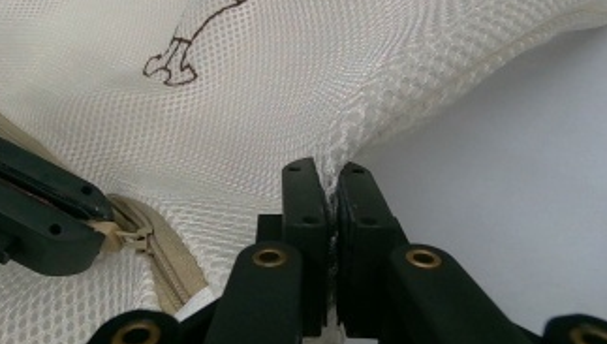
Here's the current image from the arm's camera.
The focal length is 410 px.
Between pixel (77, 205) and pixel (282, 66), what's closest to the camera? Pixel (77, 205) is nearer.
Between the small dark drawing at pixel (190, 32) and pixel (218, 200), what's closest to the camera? Pixel (218, 200) is nearer.
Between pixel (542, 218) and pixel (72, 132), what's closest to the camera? Pixel (542, 218) is nearer.
